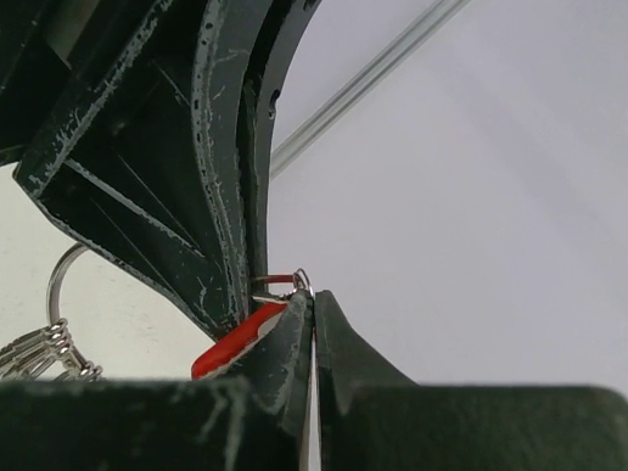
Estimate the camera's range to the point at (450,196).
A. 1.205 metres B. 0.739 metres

B

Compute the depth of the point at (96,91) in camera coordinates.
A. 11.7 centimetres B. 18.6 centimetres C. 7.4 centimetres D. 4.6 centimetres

A

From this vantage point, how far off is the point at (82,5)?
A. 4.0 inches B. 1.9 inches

A

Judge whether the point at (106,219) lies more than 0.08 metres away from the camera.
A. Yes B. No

A

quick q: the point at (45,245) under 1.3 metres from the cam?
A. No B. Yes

B

